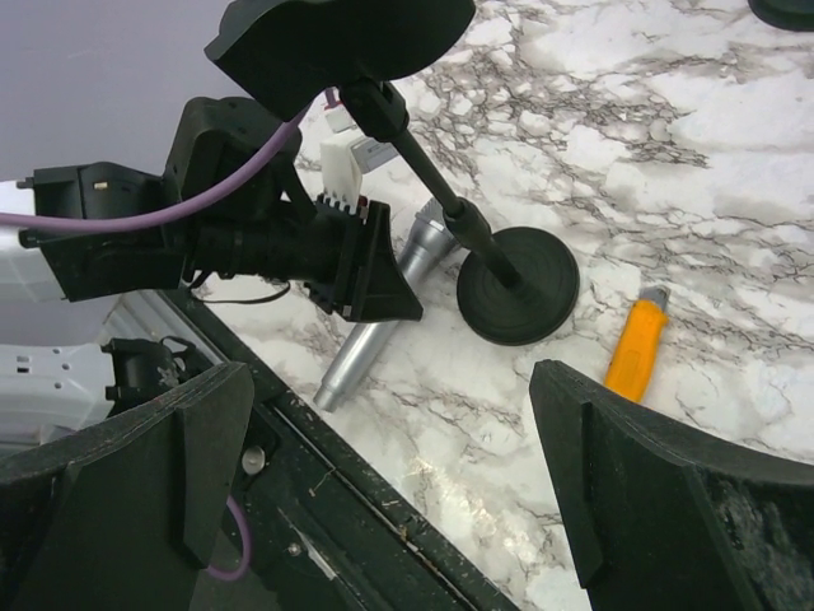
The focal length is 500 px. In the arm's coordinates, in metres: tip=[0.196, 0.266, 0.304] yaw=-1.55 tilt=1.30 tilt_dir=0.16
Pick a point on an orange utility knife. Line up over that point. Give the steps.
Orange utility knife: pixel (634, 357)
Where the gripper would land: (569, 461)
Offset right in the picture ~ 0.059 m
Offset up in the picture ~ 0.070 m
Picture right, in the arm's axes = (cos(yaw), sin(yaw)) = (cos(-1.55), sin(-1.55)) = (0.021, -1.000)
Picture up, in the arm's axes = (-sin(yaw), cos(yaw)) = (1.000, 0.021)
Move = offset right * picture right + offset up * picture up = 0.059 * (0.021, -1.000) + 0.070 * (1.000, 0.021) = (0.071, -0.058) m
Target = tip + move = (0.196, 0.266) + (0.071, -0.058) = (0.267, 0.208) m
Distance to move = sqrt(0.071**2 + (-0.058)**2) = 0.092 m
Lined up to begin with (within 0.02 m)? 0.092 >= 0.02, so no
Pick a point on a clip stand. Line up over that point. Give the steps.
Clip stand: pixel (518, 280)
Where the gripper would land: (569, 461)
Offset right in the picture ~ -0.021 m
Offset up in the picture ~ 0.150 m
Picture right, in the arm's axes = (cos(yaw), sin(yaw)) = (cos(-1.55), sin(-1.55)) = (0.021, -1.000)
Picture up, in the arm's axes = (-sin(yaw), cos(yaw)) = (1.000, 0.021)
Move = offset right * picture right + offset up * picture up = -0.021 * (0.021, -1.000) + 0.150 * (1.000, 0.021) = (0.150, 0.024) m
Target = tip + move = (0.196, 0.266) + (0.150, 0.024) = (0.346, 0.290) m
Distance to move = sqrt(0.150**2 + 0.024**2) = 0.152 m
Lined up to begin with (within 0.02 m)? 0.152 >= 0.02, so no
